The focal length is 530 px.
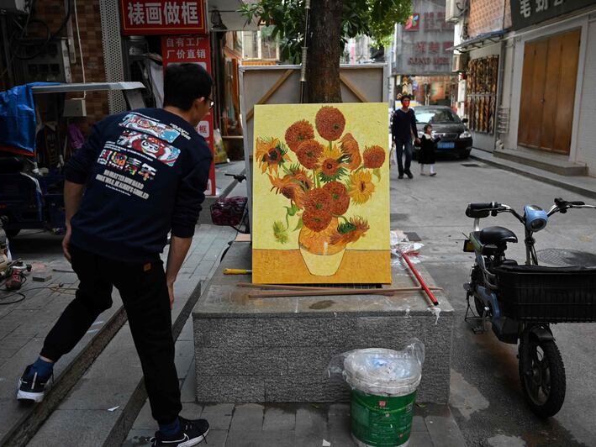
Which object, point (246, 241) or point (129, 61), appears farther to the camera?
point (129, 61)

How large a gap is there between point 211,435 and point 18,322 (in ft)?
6.67

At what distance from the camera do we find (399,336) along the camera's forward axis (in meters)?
3.14

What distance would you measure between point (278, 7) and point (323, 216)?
2.80m

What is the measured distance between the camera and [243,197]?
4.91 m

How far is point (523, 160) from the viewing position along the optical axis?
588 inches

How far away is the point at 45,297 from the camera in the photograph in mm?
4617

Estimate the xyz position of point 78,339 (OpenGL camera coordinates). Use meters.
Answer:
(-1.21, -0.64, -2.94)

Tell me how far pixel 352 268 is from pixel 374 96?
1.58 metres

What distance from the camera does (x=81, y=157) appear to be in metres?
2.69

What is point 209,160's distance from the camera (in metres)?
2.63

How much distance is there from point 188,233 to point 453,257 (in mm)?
4901

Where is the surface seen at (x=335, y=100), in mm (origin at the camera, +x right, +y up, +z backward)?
(287, 933, -4033)

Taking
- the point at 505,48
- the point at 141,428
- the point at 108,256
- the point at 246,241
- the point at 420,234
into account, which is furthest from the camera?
the point at 505,48

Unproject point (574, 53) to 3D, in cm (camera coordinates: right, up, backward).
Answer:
(682, 420, -1307)

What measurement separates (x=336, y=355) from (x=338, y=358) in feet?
0.06

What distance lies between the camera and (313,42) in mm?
4089

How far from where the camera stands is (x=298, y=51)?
5.07m

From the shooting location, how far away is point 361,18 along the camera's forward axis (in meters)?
5.49

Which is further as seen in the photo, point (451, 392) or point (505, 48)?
point (505, 48)

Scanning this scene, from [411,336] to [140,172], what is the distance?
1.79m

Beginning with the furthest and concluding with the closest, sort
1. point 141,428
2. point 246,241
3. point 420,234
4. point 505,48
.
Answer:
point 505,48
point 420,234
point 246,241
point 141,428

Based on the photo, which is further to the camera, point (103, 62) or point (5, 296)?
point (103, 62)
